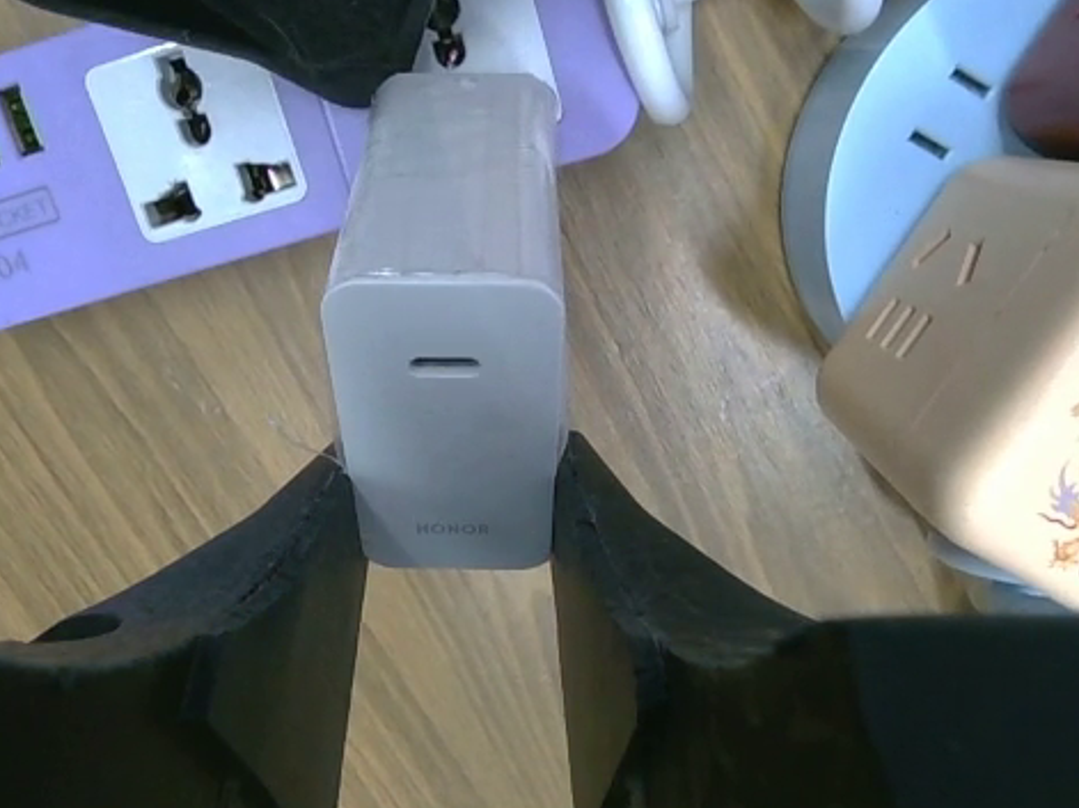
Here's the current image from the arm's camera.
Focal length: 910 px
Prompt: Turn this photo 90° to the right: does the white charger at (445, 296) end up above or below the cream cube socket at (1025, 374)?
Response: above

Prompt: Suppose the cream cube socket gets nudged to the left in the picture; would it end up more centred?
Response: yes

